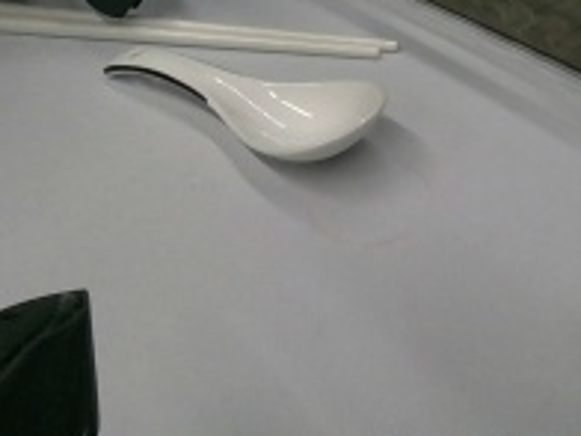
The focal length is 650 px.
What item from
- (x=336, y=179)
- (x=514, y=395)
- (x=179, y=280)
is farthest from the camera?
(x=336, y=179)

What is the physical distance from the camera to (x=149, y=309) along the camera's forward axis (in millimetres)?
187

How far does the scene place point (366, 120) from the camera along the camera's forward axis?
0.660 feet

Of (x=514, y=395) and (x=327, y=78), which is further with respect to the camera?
(x=327, y=78)

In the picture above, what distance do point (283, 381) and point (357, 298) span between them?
32 millimetres

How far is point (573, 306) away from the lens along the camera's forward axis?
16.4 cm

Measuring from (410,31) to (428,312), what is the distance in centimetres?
14.3

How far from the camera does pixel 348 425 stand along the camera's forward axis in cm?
15.2

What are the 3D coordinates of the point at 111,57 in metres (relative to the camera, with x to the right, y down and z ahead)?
(-0.077, -0.069, 0.290)

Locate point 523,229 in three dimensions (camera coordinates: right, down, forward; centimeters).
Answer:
(6.8, 0.4, 18.5)

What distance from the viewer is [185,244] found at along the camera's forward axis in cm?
20.4

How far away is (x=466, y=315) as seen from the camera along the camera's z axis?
168 mm

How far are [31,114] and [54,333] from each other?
0.22 m

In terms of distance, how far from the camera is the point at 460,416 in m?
0.15

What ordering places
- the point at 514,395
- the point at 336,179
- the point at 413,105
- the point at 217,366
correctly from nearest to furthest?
the point at 514,395, the point at 217,366, the point at 336,179, the point at 413,105

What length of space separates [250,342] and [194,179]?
0.07m

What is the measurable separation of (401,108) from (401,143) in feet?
0.07

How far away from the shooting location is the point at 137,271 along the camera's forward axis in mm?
199

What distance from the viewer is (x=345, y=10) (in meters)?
0.29

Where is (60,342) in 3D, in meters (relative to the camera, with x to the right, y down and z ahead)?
(-0.026, 0.014, 0.074)

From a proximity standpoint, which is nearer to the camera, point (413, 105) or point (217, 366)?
point (217, 366)

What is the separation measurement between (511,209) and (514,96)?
0.186 ft
